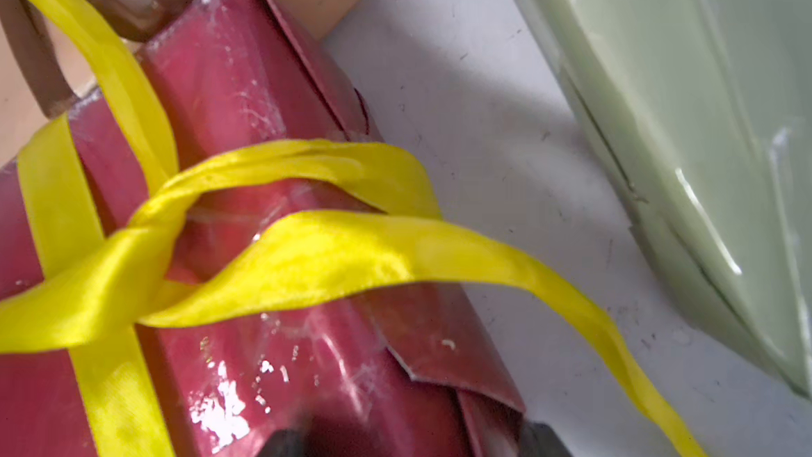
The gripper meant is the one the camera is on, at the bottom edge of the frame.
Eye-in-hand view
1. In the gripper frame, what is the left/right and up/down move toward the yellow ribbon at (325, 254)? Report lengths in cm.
left: 1.6 cm, then up: 3.7 cm
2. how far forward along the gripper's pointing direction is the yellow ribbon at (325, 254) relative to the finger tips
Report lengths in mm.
roughly 12 mm
